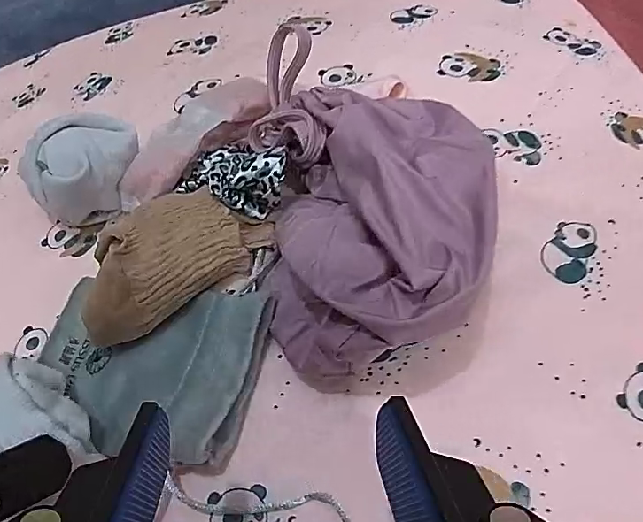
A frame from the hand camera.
[request] Give the depth of pixel (364, 486) relative to the camera.
A. 0.502 m B. 0.285 m C. 0.884 m D. 0.162 m
[reply] D
[request] Ranking pixel (148, 257) and pixel (37, 190) by distance from the camera, which comes out farther?
A. pixel (37, 190) B. pixel (148, 257)
[reply] A
[request] Tell me how far into the scene pixel (553, 324) sits, measured from the camera.
A. 0.185 m B. 0.126 m
[reply] A
[request] How far away from the viewer does pixel (7, 383) sit?
A. 0.093 m B. 0.055 m C. 0.157 m D. 0.265 m
[reply] C
